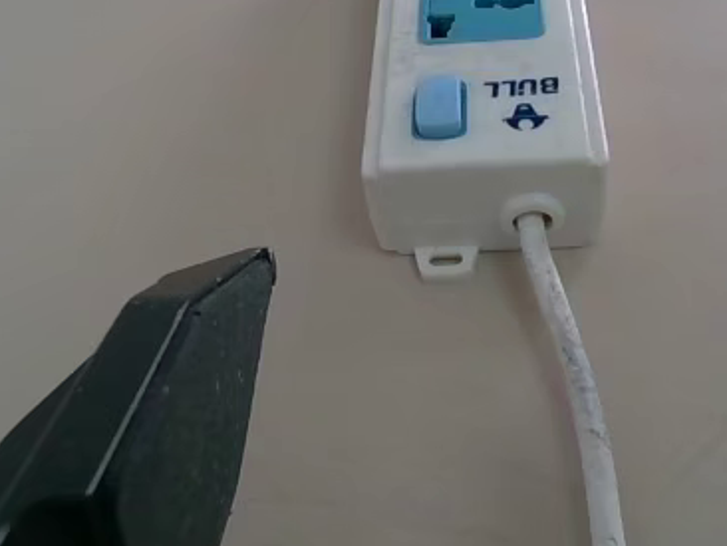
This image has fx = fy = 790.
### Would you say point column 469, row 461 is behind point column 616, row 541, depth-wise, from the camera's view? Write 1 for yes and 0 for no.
1

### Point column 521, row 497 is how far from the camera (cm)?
Approx. 16 cm.

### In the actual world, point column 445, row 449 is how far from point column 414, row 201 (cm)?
Approx. 6 cm.

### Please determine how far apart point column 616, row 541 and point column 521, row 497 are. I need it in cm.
Approx. 2 cm.

